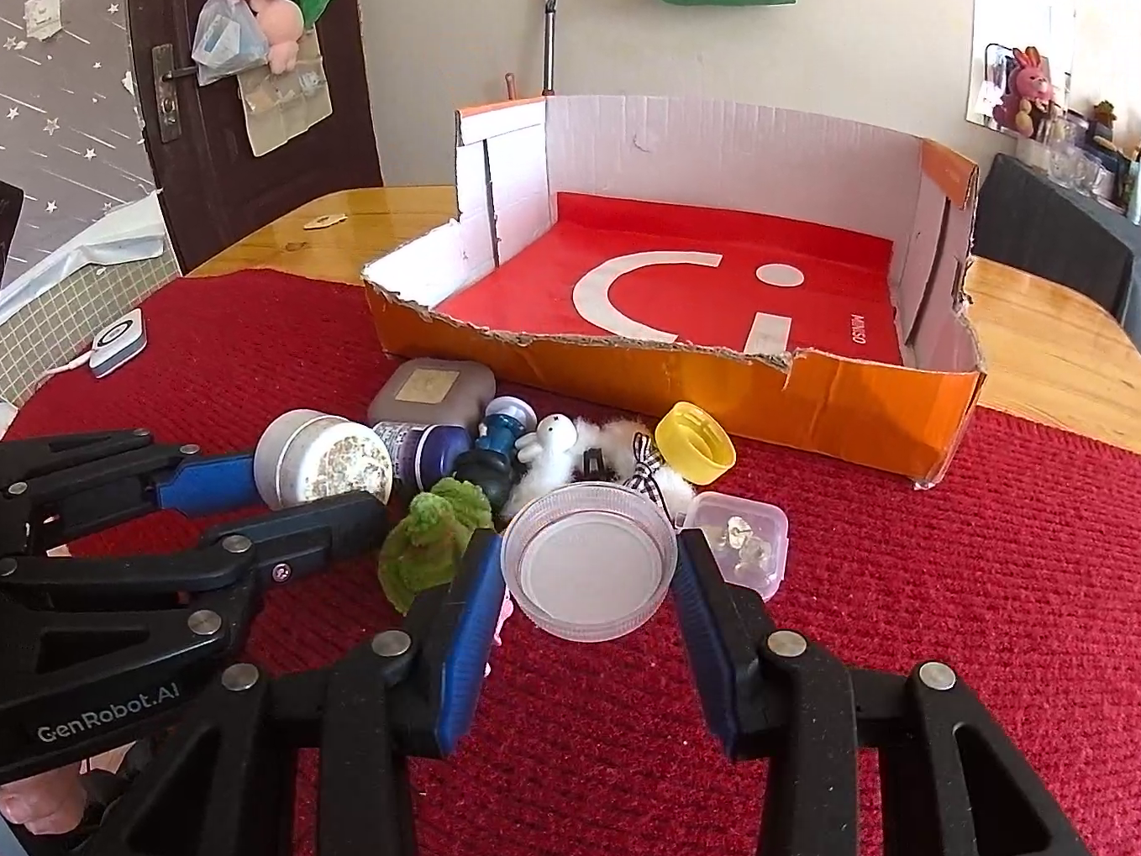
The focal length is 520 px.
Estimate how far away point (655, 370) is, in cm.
18.1
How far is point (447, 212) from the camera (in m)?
0.481
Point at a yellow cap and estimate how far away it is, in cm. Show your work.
Position in the image: (693, 442)
Edge pixels: (665, 416), (722, 473)
Size in pixels = √((722 - 665)² + (473 - 416)²) = 81 px
Actual size ≈ 2.9 cm
Depth = focal length × actual size / size in pixels = 520 × 2.9 / 81 = 18.6 cm
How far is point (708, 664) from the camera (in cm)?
8.1
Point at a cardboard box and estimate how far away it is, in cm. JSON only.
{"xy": [796, 165], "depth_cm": 30.2}
